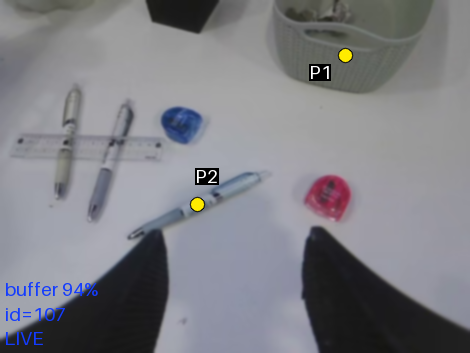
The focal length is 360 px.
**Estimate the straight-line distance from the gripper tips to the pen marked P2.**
From the fingertips, the distance to the pen marked P2 comes to 9.0 inches.

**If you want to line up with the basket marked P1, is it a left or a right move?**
Compared with the jaws, the basket marked P1 is off to the right.

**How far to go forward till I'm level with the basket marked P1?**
The axial distance from the jaws to the basket marked P1 is 10.3 inches.

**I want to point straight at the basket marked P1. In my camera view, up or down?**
Going by the hand-eye camera, the hand must shift toward the basket marked P1 up.

